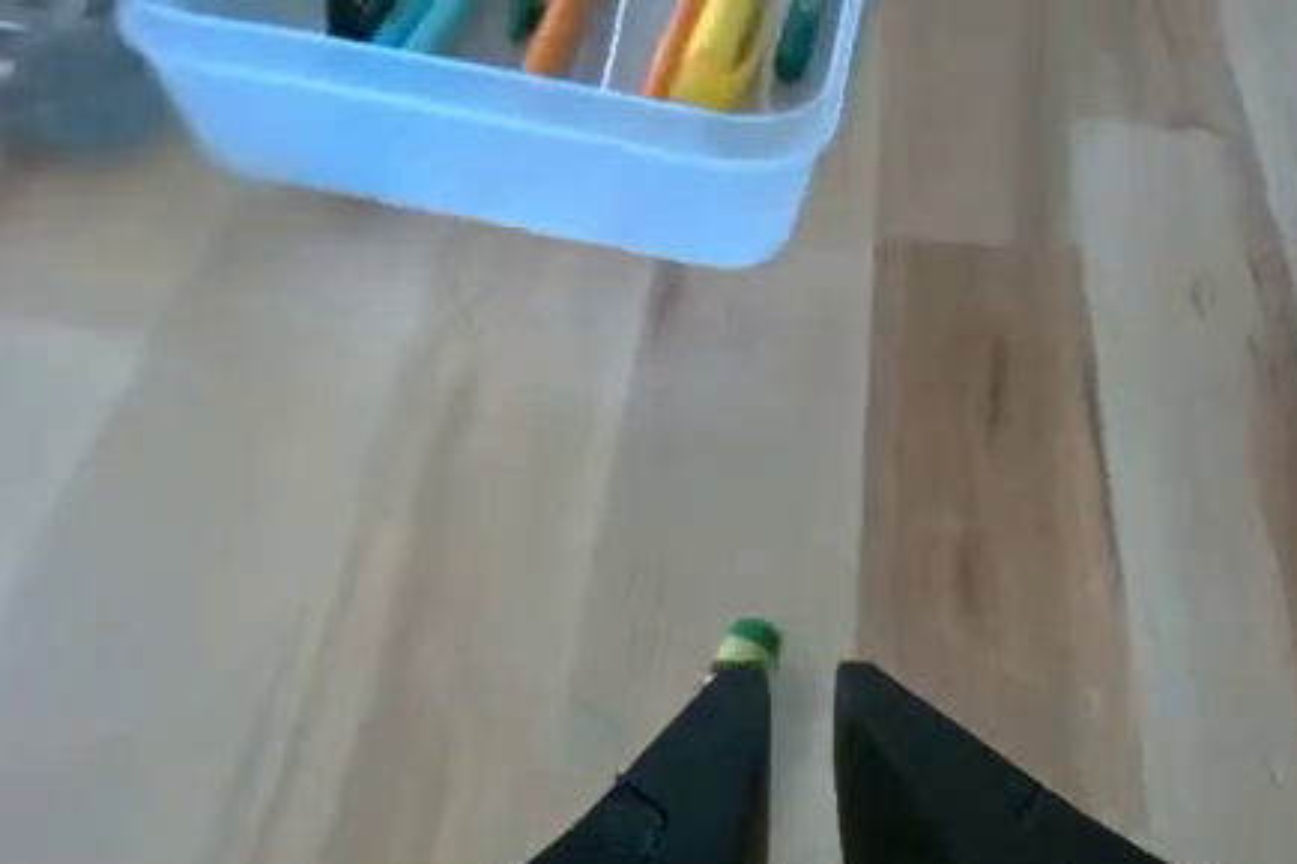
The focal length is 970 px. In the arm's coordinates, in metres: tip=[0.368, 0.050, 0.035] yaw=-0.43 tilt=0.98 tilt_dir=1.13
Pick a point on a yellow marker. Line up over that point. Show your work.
Yellow marker: at (721, 70)
Spot straight below the gripper: (787, 836)
Gap right in the image ≈ -0.011 m
Gap up in the image ≈ 0.165 m
Image right, in the arm's axes = (cos(yaw), sin(yaw)) = (cos(-0.43), sin(-0.43)) = (0.909, -0.417)
Image up, in the arm's axes = (-sin(yaw), cos(yaw)) = (0.417, 0.909)
Move = gap right * image right + gap up * image up = -0.011 * (0.909, -0.417) + 0.165 * (0.417, 0.909) = (0.059, 0.155) m
Goal = tip + move = (0.368, 0.050) + (0.059, 0.155) = (0.427, 0.205) m
Distance to move = sqrt(0.059^2 + 0.155^2) = 0.166 m
Lined up already (within 0.02 m)? 0.166 >= 0.02, so no
